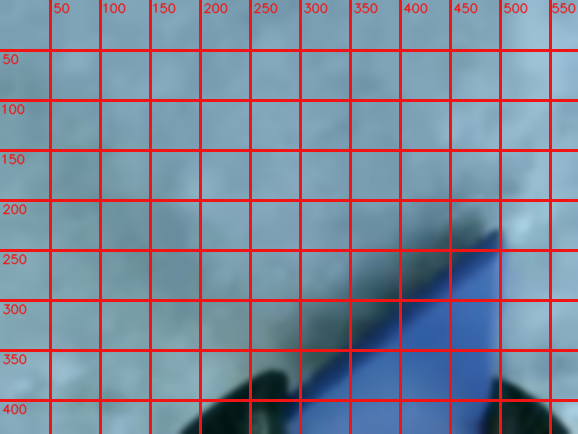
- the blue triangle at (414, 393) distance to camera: 10.5 cm.
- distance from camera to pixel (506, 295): 10.7 cm.
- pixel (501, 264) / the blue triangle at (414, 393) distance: 2.4 cm.
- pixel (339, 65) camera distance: 9.8 cm.
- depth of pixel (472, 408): 10.4 cm.
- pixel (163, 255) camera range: 11.8 cm.
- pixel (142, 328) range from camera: 12.5 cm.
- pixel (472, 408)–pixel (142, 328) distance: 5.8 cm.
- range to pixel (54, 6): 10.4 cm.
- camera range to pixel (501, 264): 9.8 cm.
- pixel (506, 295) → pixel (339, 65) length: 4.4 cm.
